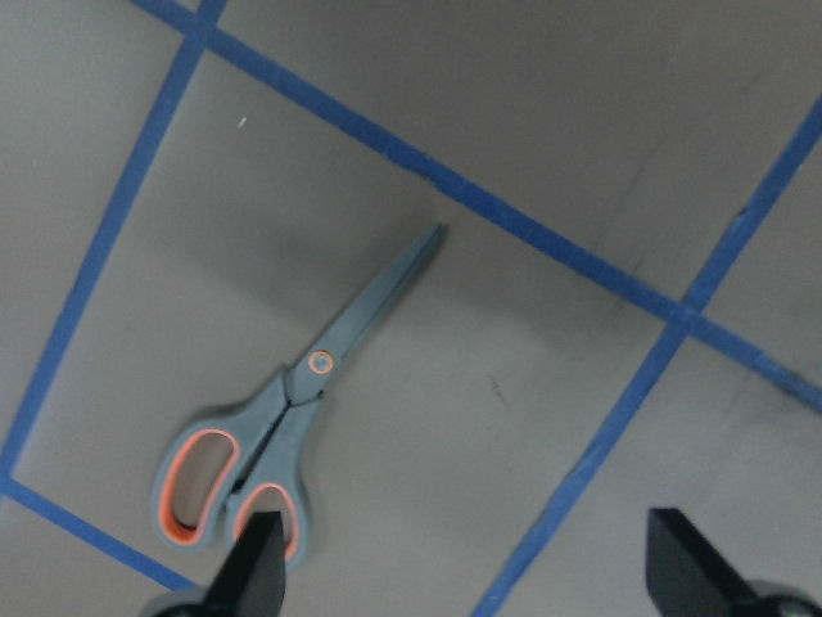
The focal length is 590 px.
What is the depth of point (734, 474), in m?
0.268
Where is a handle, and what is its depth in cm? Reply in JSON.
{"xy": [244, 429], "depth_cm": 27.7}
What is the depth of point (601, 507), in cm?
27.6
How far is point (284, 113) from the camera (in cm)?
25.5
